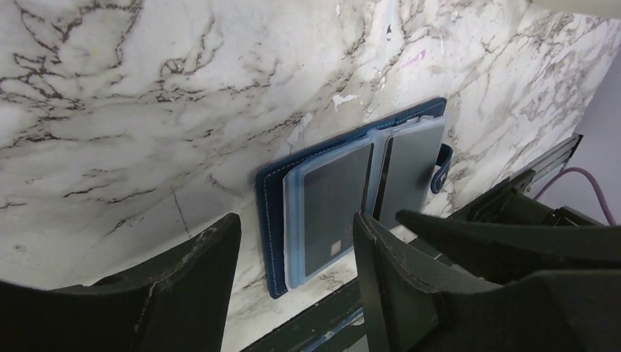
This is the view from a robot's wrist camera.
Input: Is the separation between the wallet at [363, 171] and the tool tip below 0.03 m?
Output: no
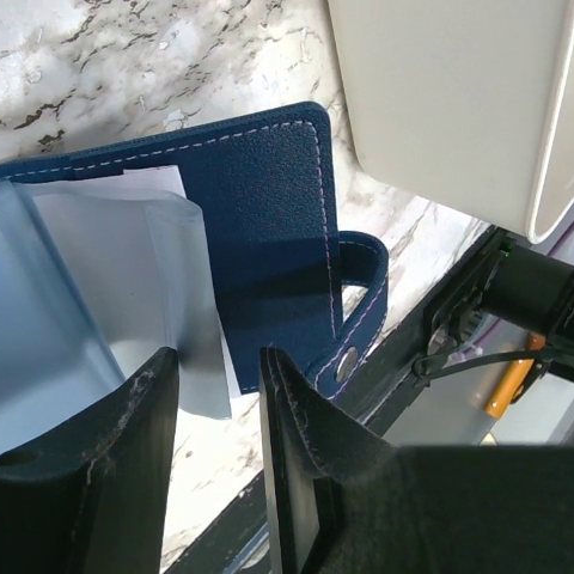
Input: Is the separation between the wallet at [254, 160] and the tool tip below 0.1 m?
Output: yes
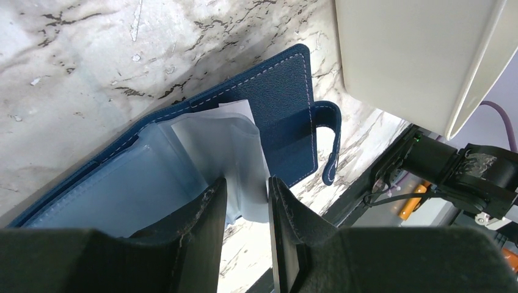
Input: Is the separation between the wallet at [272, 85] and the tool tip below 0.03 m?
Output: no
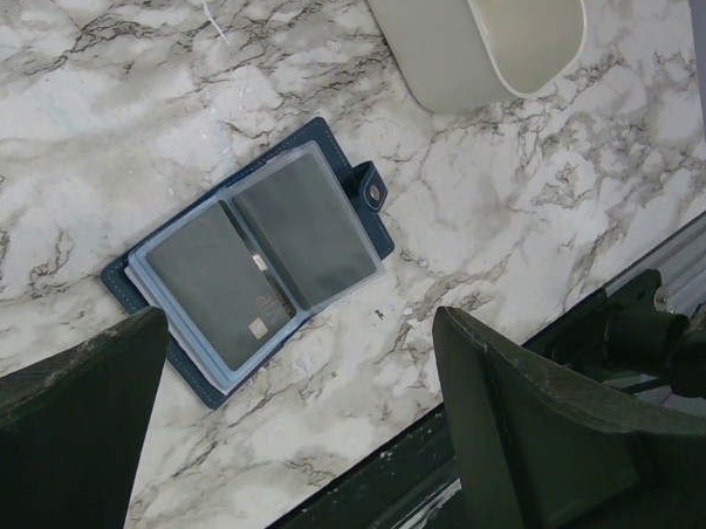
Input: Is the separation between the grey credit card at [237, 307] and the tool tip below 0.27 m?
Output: yes
